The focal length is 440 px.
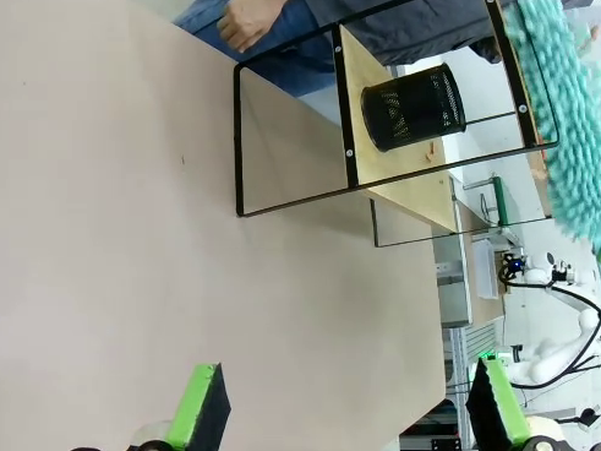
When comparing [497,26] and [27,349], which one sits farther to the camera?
[497,26]

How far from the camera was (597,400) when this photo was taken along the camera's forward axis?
8.932 feet

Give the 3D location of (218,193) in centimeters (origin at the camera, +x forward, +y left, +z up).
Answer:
(50.5, 9.5, 3.8)

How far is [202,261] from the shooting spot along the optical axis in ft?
1.53

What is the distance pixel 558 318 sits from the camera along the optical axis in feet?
10.11

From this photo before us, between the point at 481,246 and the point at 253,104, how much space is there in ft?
6.01

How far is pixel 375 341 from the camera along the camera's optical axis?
778 millimetres

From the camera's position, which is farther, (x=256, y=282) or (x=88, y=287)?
(x=256, y=282)

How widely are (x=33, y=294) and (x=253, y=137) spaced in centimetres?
36.1

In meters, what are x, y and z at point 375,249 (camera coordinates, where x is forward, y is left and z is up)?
(0.849, -0.144, -0.046)

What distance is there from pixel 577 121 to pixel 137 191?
445mm

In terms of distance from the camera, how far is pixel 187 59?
0.50 meters

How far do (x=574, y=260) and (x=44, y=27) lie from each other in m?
3.73

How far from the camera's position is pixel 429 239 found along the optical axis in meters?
1.14

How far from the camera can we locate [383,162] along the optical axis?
513 mm

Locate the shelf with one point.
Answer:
(420, 175)

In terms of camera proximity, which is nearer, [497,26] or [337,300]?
[497,26]

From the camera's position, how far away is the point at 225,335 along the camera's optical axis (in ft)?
1.55
